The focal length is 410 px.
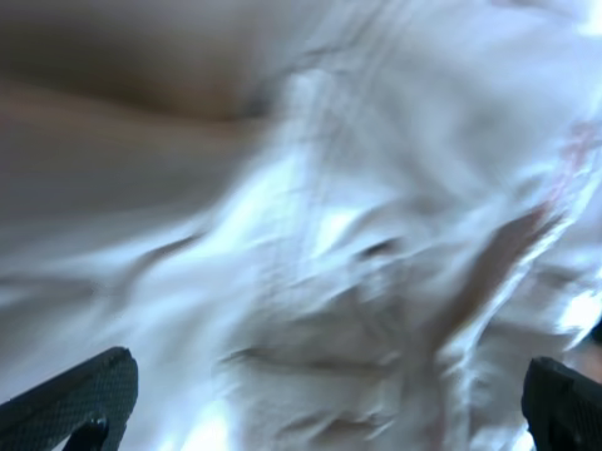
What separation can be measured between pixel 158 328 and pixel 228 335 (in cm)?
3.3

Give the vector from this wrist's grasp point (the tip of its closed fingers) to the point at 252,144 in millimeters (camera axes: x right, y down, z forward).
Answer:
(-25, -65, 62)

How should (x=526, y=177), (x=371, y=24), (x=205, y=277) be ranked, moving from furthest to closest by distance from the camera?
1. (x=526, y=177)
2. (x=205, y=277)
3. (x=371, y=24)

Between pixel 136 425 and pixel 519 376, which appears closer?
pixel 136 425

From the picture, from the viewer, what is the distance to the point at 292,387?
222 mm

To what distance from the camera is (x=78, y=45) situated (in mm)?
126

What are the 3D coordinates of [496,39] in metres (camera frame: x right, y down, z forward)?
(0.090, -0.086, 0.181)

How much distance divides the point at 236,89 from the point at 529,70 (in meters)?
0.147

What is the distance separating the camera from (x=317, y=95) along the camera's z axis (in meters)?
0.161

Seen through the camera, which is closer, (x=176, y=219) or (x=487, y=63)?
(x=176, y=219)

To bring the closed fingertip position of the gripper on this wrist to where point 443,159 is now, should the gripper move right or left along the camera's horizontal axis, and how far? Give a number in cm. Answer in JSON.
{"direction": "right", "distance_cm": 6.2}

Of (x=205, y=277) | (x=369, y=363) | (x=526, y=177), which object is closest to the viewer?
(x=205, y=277)

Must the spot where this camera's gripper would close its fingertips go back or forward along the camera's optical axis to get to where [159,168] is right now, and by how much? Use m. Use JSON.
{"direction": "forward", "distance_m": 0.052}

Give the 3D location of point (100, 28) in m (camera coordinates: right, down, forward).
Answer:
(-0.059, -0.059, 0.126)

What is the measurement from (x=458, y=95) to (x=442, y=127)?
0.016 meters

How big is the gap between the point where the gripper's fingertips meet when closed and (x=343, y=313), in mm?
125

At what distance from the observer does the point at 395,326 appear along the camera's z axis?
0.235 meters

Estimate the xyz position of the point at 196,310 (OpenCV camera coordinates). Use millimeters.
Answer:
(-45, 37, 182)

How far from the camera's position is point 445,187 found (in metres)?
0.198

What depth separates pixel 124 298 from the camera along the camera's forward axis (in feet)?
0.537

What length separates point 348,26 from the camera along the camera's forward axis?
0.151m

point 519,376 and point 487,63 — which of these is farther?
point 519,376

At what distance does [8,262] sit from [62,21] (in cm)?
7.9

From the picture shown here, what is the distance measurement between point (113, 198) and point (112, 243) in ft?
0.056

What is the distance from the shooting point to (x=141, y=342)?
0.175 m

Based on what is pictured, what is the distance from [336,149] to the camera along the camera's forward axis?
0.174 meters

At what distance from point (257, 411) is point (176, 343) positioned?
67mm
